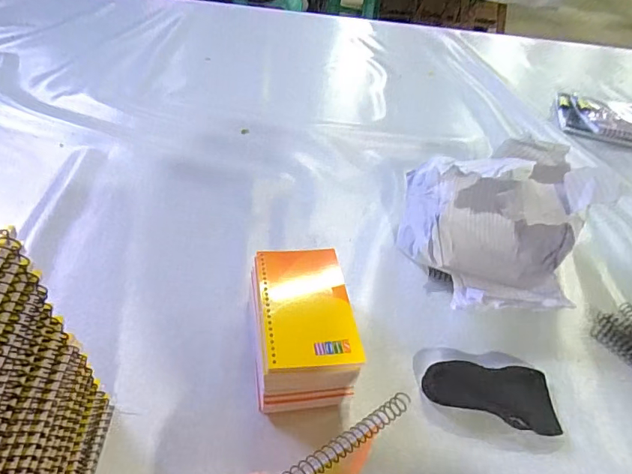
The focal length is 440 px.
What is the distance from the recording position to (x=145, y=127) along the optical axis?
68.0 cm

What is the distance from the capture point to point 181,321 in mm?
442

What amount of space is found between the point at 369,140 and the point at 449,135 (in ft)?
0.51

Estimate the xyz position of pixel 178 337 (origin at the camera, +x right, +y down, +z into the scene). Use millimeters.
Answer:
(-138, 100, 429)

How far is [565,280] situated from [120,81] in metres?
0.79

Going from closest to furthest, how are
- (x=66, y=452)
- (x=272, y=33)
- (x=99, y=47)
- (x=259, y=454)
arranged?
1. (x=66, y=452)
2. (x=259, y=454)
3. (x=99, y=47)
4. (x=272, y=33)

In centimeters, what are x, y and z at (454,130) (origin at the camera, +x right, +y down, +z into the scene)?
(24.9, -19.1, 80.4)

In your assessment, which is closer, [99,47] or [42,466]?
[42,466]

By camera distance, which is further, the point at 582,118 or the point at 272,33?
the point at 272,33

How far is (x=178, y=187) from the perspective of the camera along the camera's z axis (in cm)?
58.5

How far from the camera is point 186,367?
40.7 centimetres

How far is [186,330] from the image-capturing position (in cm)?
43.5

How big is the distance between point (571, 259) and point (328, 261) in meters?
0.33

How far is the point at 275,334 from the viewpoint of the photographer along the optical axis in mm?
366

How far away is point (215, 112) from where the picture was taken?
29.34 inches

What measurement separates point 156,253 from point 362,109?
497mm

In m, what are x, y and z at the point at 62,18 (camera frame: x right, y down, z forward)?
(-0.571, -0.492, 0.954)

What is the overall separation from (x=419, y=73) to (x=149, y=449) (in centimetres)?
87.6

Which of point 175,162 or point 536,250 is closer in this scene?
point 536,250

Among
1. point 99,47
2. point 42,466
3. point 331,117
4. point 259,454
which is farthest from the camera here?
point 99,47

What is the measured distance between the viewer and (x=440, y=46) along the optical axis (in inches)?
41.43

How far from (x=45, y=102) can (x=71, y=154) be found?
170 millimetres

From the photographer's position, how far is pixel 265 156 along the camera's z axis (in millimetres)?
657
